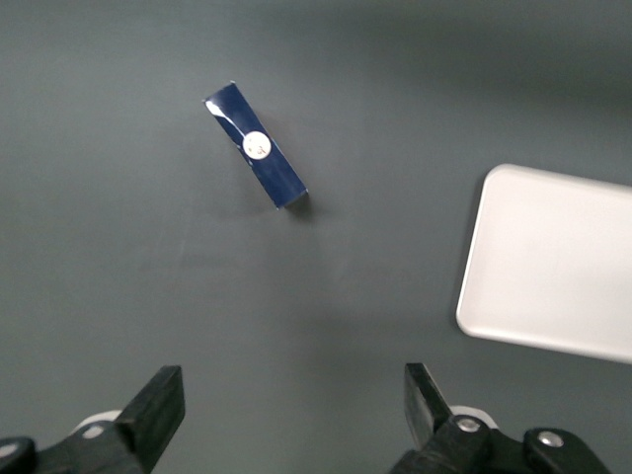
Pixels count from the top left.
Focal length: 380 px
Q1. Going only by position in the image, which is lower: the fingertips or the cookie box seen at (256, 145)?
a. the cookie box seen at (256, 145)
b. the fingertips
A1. b

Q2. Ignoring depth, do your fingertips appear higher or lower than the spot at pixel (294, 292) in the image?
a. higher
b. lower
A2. b

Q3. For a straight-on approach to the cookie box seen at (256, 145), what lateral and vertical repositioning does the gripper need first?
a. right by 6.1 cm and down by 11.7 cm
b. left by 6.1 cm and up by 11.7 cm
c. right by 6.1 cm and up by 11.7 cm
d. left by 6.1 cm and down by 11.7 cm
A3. b

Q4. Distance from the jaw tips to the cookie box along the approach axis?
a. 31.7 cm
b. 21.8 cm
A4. a

